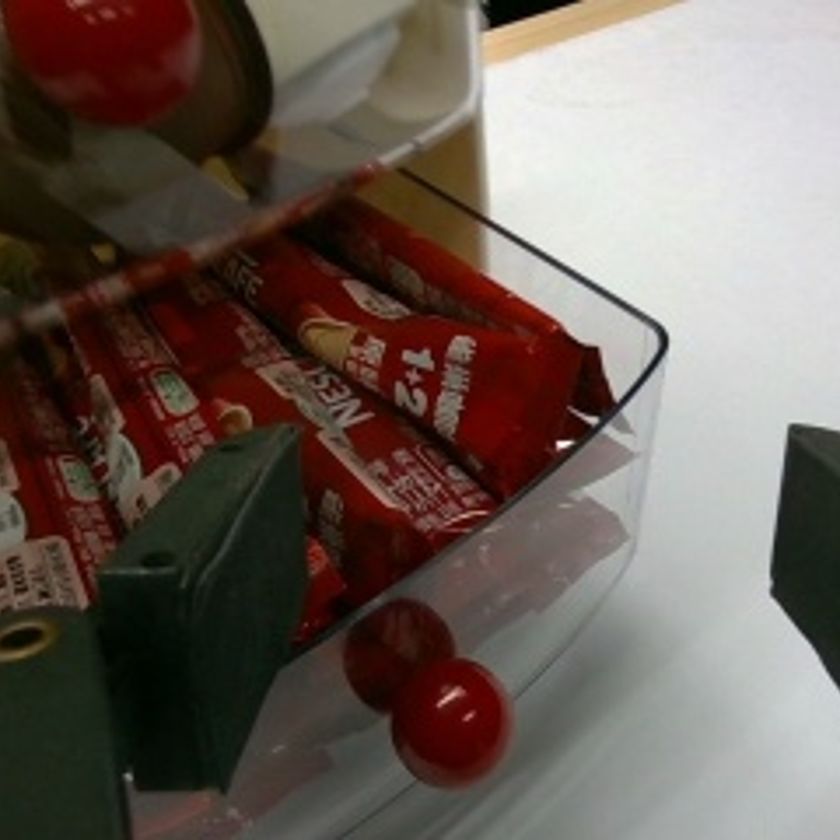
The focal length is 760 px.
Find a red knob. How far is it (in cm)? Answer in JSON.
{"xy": [103, 50], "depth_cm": 7.2}
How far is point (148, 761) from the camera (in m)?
0.067
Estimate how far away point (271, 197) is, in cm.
11.1
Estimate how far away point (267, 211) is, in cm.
11.0
